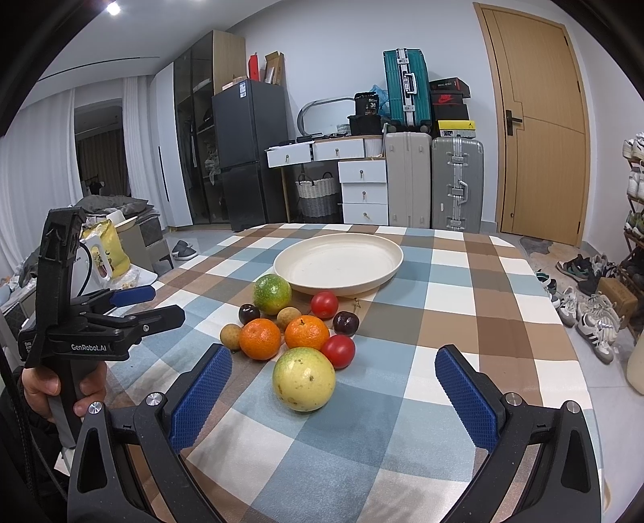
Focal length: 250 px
Q1. Work out whether the wide cream plate seen at (387, 252) or the worktop seen at (475, 306) is the more distant one.
(A) the wide cream plate (B) the worktop
A1. A

Q2. What distance is the surface at (461, 95) from the camera at?
(A) 29.2 centimetres (B) 14.7 centimetres (C) 57.8 centimetres (D) 114.5 centimetres
A2. D

Q3. Which sits closer to the camera, the red tomato seen at (339, 351) or the surface at (196, 249), in this frame?
(A) the red tomato seen at (339, 351) (B) the surface at (196, 249)
A3. A

Q4. Is distance camera to the large yellow-green fruit seen at (304, 379) smaller than 30 centimetres?
(A) No (B) Yes
A4. B

Q5. Is the surface at (399, 111) farther from the camera than the dark plum seen at (345, 323), or is it the other way around?
(A) the dark plum seen at (345, 323) (B) the surface at (399, 111)
A5. B

Q6. distance from camera to the speckled green fruit seen at (272, 294)?
(A) 17.3 centimetres (B) 27.0 centimetres
A6. B

